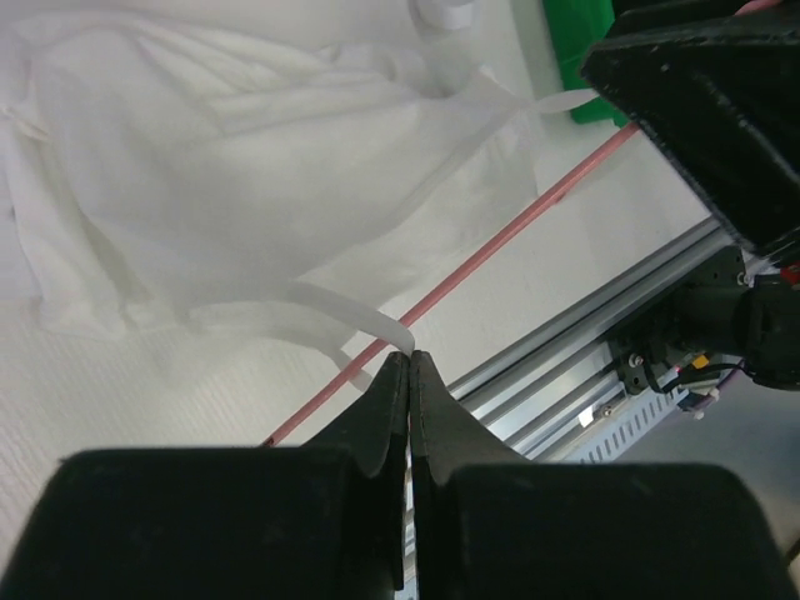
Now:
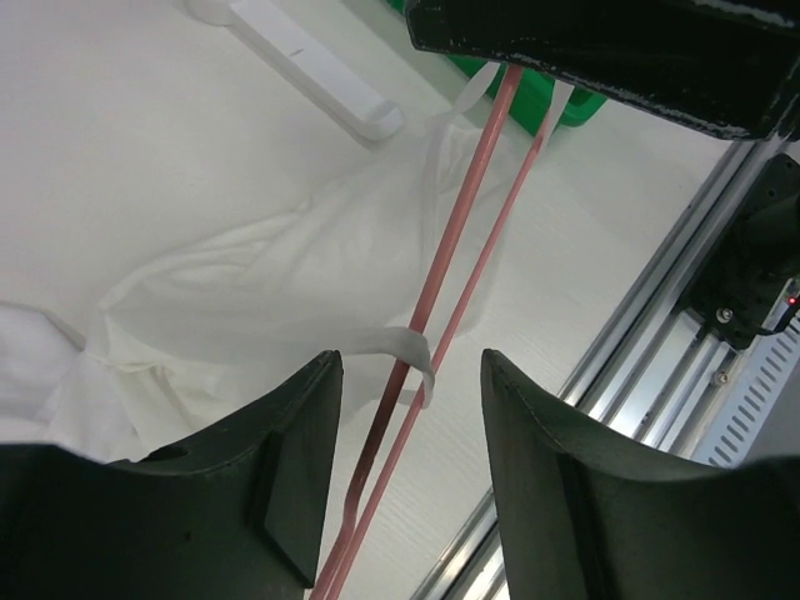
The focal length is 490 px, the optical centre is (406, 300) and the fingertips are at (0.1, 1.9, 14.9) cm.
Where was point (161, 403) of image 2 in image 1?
[61, 194]
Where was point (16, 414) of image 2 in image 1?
out of view
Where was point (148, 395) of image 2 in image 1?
[47, 174]
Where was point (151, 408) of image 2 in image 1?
[47, 189]
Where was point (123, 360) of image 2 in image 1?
[29, 119]
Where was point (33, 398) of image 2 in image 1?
out of view
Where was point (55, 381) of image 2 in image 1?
out of view
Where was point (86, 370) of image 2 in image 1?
out of view
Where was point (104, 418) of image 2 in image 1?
out of view
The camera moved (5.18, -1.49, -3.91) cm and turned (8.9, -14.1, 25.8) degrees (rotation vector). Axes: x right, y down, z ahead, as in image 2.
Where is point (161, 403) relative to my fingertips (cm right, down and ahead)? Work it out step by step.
Same point in image 1: (61, 194)
Lens distortion: small
Without the rotation = (61, 194) rotated by (-8.9, 14.1, -25.8) degrees = (220, 393)
Disparity in x = 220 - 161 = 59 px
Pixels from centre = 220 - 406 = -186 px
Depth = (focal length * move right - pixels from centre * move ahead) / disparity = (490 * 5.18 - (-186) * (-3.91)) / 59 = (2538.2 - 727.26) / 59 = 1810.94 / 59 = 30.7 cm
Right of the camera ~ -15.5 cm
Down from the camera ~ 6.5 cm
Offset = (right, down, depth) - fingertips = (-15.5, 6.5, 30.7) - (0.1, 1.9, 14.9) = (-15.6, 4.6, 15.8) cm
Between the fingers? no
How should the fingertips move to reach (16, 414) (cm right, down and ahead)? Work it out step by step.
Same point in image 1: out of view, so can't triangulate
Depth by eye ~ 26.9 cm
Right of the camera ~ -21.7 cm
Down from the camera ~ 6.3 cm
Offset = (right, down, depth) - fingertips = (-21.7, 6.3, 26.9) - (0.1, 1.9, 14.9) = (-21.8, 4.4, 12.0) cm
Between the fingers? no
